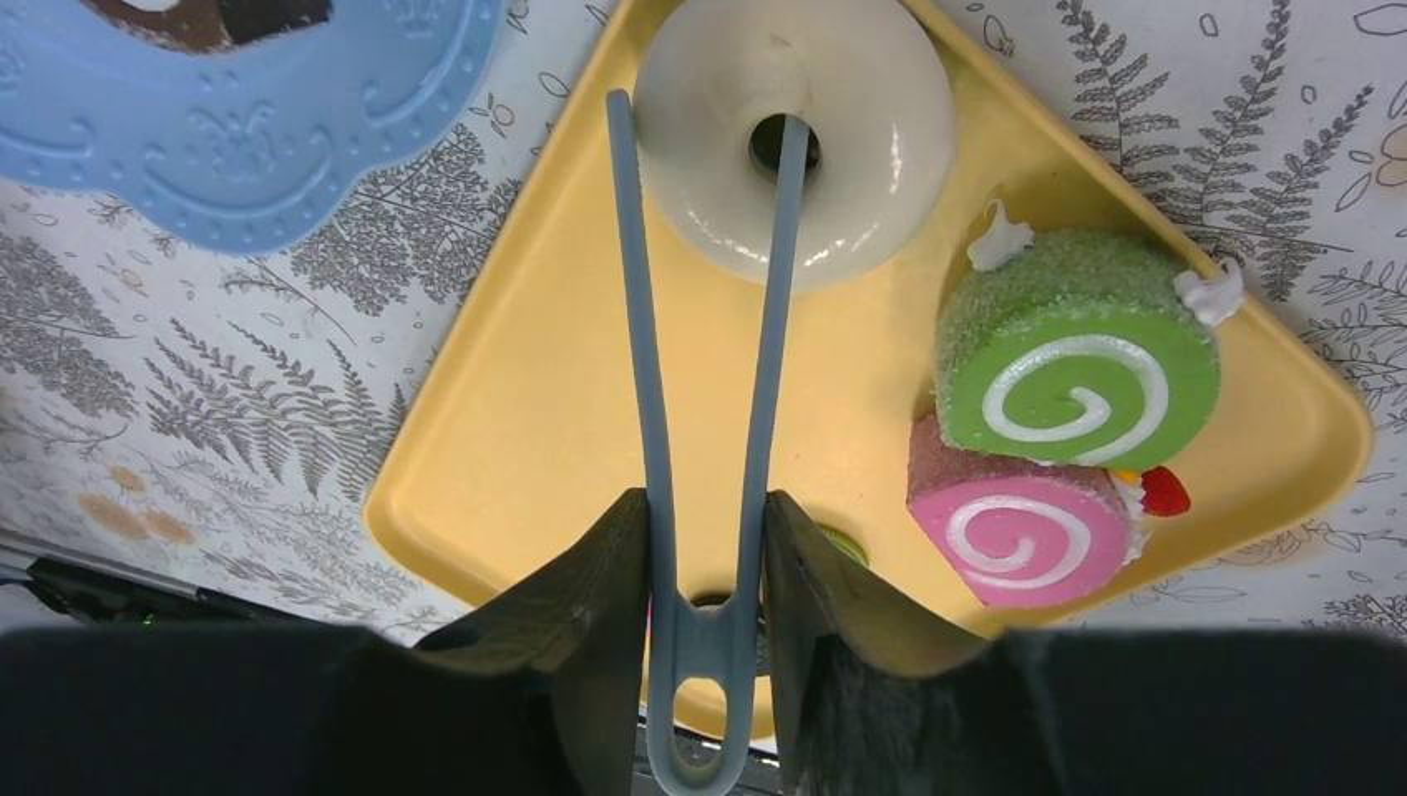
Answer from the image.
Question: Reading the picture like a line of English text, which of the white doughnut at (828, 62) or the green roll at (1077, 372) would you reach first?
Answer: the white doughnut

Question: If someone named the wrong side of the white doughnut for the green roll at (1077, 372) from the camera's view, which side would a correction say: left or right?
Answer: right

Question: If the gripper is at the image centre, which way, left or right, must it move in the image to reach the pink swirl roll at (1027, 526)?
Answer: right

